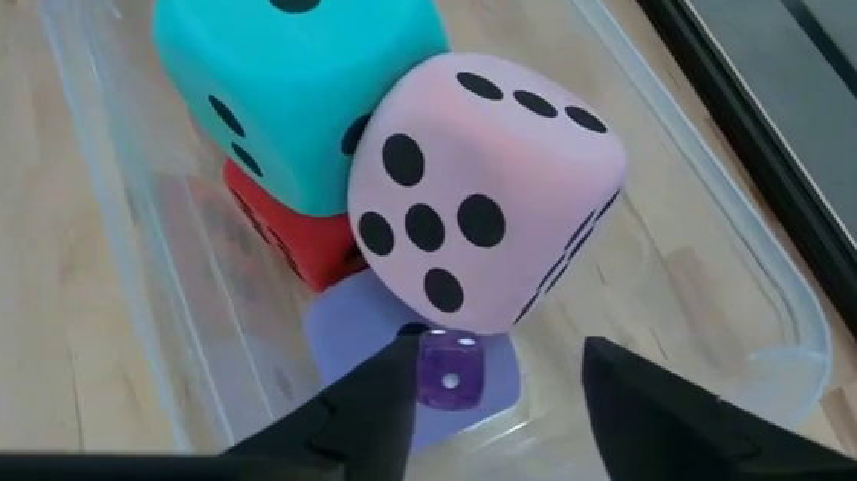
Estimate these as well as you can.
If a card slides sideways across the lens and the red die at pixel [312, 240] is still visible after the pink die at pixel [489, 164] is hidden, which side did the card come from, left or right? right
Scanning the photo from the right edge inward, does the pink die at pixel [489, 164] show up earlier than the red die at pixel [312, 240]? yes
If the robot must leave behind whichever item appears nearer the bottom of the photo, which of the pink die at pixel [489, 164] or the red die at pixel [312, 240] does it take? the pink die
